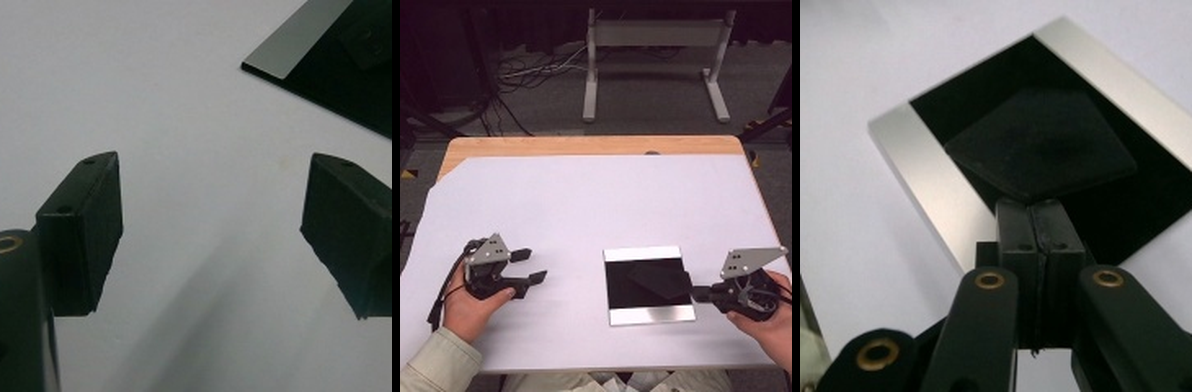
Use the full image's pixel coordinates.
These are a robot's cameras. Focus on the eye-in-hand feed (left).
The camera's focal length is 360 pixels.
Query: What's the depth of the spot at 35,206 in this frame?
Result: It's 15.8 centimeters away.
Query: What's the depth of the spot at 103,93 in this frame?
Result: It's 20.5 centimeters away.
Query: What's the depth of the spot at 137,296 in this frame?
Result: It's 13.9 centimeters away.
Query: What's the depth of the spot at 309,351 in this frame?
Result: It's 13.3 centimeters away.
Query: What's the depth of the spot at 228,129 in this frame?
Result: It's 19.6 centimeters away.
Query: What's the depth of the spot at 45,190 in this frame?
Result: It's 16.3 centimeters away.
